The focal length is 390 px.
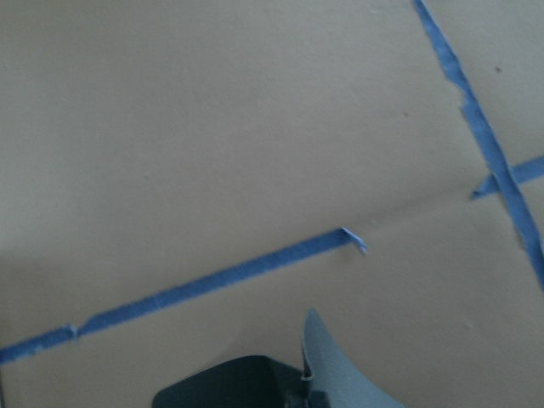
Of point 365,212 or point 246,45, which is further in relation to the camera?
point 246,45

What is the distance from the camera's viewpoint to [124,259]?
0.247 metres

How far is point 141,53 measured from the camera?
262 mm

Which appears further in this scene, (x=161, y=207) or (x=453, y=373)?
(x=161, y=207)

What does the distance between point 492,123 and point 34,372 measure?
0.315 meters

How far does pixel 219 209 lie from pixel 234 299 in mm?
54

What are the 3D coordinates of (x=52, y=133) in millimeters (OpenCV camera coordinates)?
(-150, -47, 267)

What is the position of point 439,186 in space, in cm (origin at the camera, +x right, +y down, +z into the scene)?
(9.2, -0.9, 21.7)

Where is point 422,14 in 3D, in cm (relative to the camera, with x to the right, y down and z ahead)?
(8.8, -11.1, 23.2)

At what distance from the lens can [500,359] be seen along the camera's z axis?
203 mm

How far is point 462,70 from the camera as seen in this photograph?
226mm

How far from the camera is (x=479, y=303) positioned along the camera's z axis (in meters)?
0.208

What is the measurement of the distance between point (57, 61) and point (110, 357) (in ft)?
0.664

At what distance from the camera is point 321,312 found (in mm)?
220

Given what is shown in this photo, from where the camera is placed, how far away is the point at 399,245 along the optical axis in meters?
0.218

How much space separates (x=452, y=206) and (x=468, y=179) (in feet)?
0.056

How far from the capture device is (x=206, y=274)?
0.235 meters

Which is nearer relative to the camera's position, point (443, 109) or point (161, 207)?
point (443, 109)

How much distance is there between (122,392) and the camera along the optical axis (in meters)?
0.236

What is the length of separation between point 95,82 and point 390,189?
0.205 m

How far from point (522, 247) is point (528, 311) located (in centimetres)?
3.3
